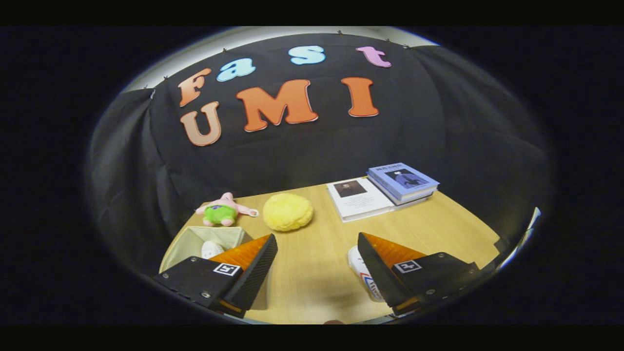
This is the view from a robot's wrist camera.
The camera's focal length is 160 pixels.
- Is the yellow fluffy ball small enough across to fit a 10 inches opening?
1) No
2) Yes
- 2
- Would you say the white book or the wooden table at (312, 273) is farther from the camera?
1) the wooden table
2) the white book
- 2
- Tell me how far it is between the beige fabric storage box at (195, 238) and the yellow fluffy ball at (287, 211).
1) 11.3 inches
2) 5.3 inches
- 1
